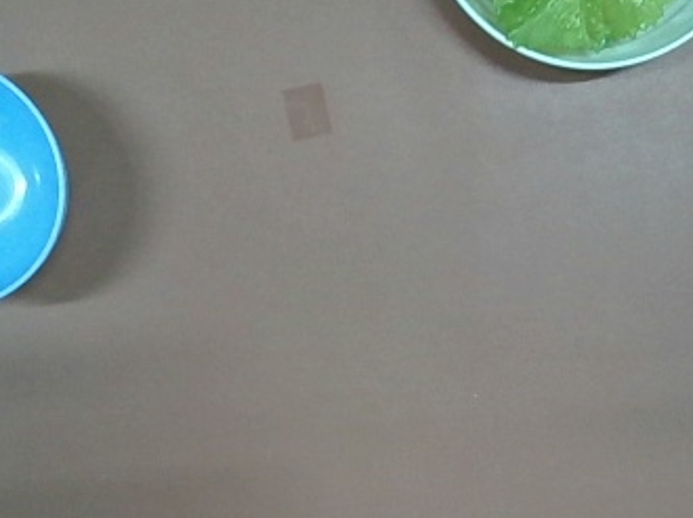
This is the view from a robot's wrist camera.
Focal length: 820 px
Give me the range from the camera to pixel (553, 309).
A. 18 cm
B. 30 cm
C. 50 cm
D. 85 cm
C. 50 cm
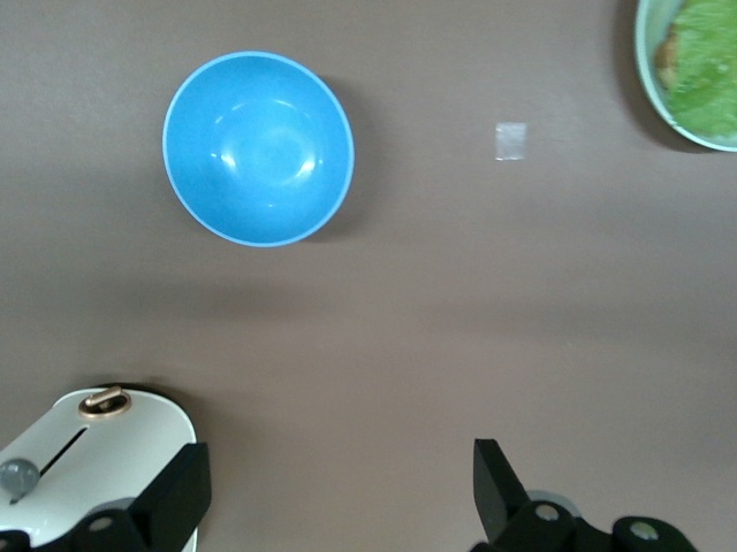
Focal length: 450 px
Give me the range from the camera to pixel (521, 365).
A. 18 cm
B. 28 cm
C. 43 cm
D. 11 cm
C. 43 cm
